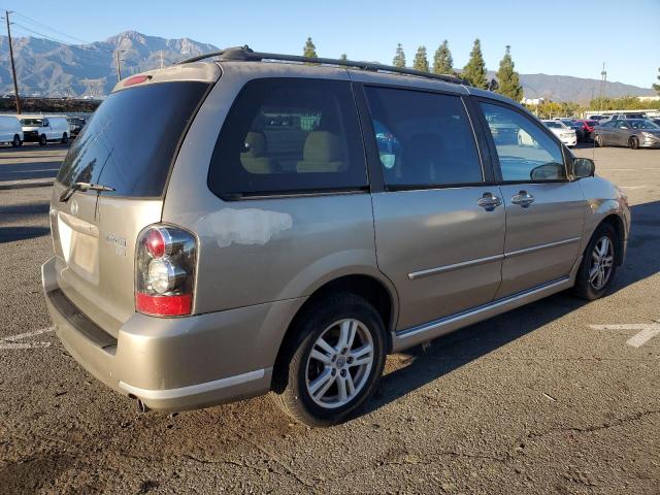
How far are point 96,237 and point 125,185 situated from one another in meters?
0.33

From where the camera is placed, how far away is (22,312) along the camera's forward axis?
4578 millimetres

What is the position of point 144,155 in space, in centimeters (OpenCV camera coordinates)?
(-86, -43, 250)

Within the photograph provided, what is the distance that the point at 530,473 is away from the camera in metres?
2.59

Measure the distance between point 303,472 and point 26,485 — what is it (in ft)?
4.17

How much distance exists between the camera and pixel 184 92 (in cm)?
258

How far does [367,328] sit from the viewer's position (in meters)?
3.01

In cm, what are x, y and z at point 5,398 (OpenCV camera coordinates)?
(-193, 90, 321)

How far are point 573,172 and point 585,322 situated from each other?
1.26 m

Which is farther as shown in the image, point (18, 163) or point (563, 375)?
point (18, 163)

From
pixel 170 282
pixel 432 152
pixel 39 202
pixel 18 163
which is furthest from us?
pixel 18 163

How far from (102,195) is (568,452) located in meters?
2.67

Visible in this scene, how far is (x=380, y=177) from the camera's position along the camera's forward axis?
303 cm

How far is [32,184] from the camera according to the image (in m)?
14.1

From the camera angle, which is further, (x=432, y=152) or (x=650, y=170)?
(x=650, y=170)

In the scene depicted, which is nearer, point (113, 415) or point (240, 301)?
point (240, 301)

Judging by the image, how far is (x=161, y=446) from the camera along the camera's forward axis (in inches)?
110

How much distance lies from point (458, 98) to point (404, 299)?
1508 mm

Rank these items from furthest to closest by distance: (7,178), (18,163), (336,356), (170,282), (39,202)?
1. (18,163)
2. (7,178)
3. (39,202)
4. (336,356)
5. (170,282)

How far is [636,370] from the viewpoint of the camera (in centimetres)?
367

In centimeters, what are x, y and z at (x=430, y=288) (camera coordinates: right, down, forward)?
(62, 25, 330)

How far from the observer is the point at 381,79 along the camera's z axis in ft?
10.7

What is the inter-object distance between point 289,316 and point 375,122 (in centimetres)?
125
